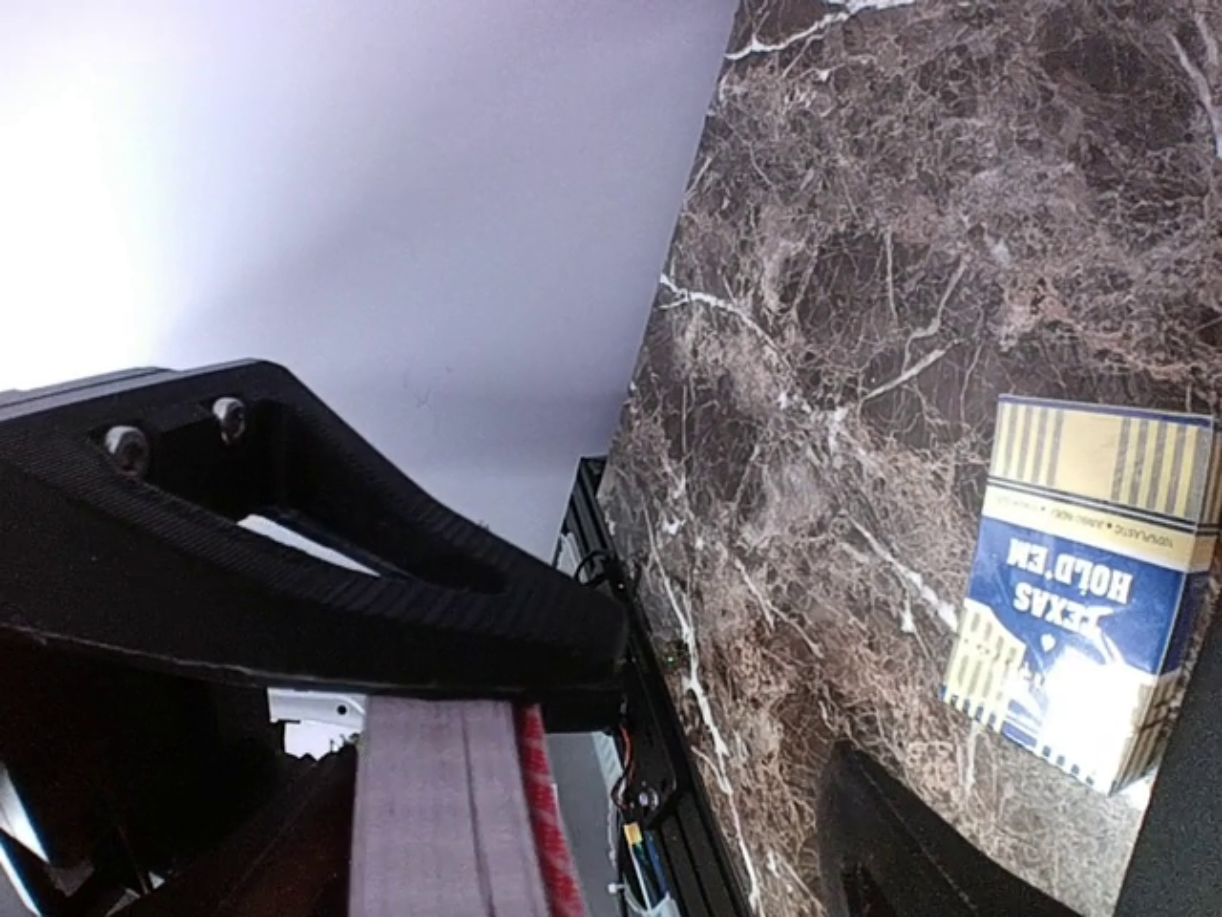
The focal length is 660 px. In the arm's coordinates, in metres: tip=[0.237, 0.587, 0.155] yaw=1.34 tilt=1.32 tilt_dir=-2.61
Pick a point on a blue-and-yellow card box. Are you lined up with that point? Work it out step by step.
Blue-and-yellow card box: at (1096, 543)
Going straight down, the gripper lands at: (595, 791)
Gap right in the picture ≈ 0.023 m
Gap up in the picture ≈ 0.039 m
Picture right, in the arm's axes = (cos(yaw), sin(yaw)) = (cos(1.34), sin(1.34)) = (0.229, 0.973)
Picture up, in the arm's axes = (-sin(yaw), cos(yaw)) = (-0.973, 0.229)
Move = gap right × picture right + gap up × picture up = 0.023 × (0.229, 0.973) + 0.039 × (-0.973, 0.229) = (-0.033, 0.031) m
Goal = tip + move = (0.237, 0.587) + (-0.033, 0.031) = (0.204, 0.618) m
Distance to move = √((-0.033)² + 0.031²) = 0.045 m
Lined up (within 0.02 m)? 0.045 ≥ 0.02, so no
